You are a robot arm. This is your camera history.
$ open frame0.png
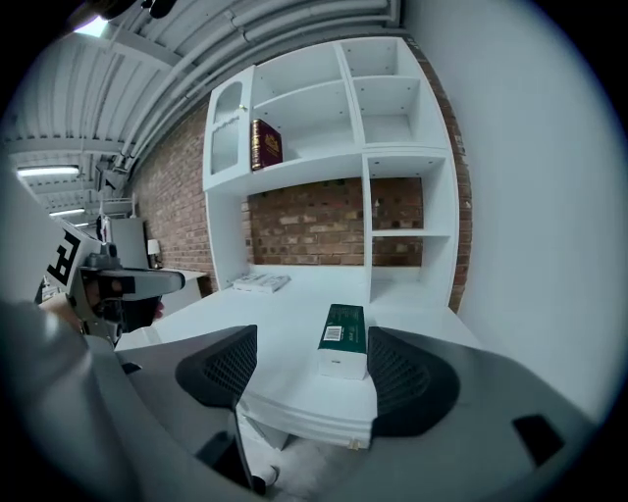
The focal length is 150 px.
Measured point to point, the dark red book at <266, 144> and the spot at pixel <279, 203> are 36 centimetres apart.
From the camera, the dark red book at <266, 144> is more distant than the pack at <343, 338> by 26 centimetres.
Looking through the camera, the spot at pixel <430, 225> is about 49 centimetres away.
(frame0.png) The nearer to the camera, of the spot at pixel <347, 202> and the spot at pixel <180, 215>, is the spot at pixel <347, 202>.
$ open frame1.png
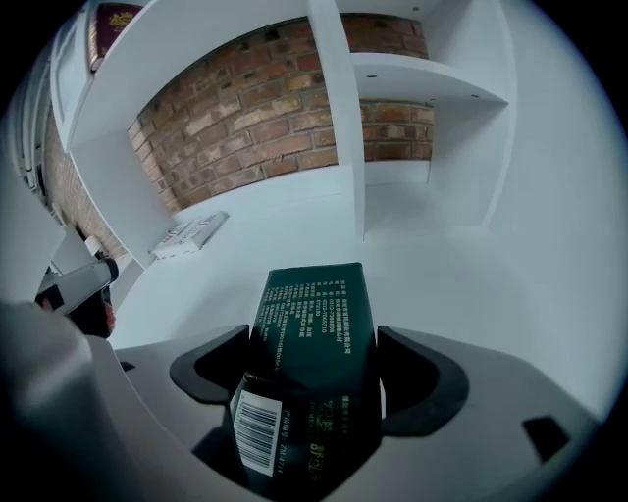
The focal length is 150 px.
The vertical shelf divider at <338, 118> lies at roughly 25 centimetres from the camera.
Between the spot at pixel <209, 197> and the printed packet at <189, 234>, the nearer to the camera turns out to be the printed packet at <189, 234>.
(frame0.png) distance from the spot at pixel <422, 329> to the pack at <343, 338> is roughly 25 centimetres
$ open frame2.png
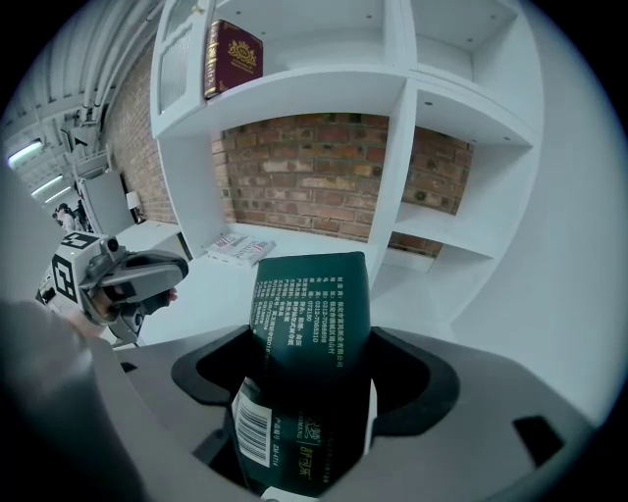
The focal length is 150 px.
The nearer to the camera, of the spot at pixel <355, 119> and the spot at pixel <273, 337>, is the spot at pixel <273, 337>.
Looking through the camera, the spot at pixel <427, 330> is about 31 centimetres away.
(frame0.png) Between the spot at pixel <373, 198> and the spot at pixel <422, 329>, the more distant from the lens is the spot at pixel <373, 198>.
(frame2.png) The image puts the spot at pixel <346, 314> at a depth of 9 centimetres.
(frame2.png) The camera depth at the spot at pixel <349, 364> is 8 centimetres.
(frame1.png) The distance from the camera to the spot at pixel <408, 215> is 26 centimetres.
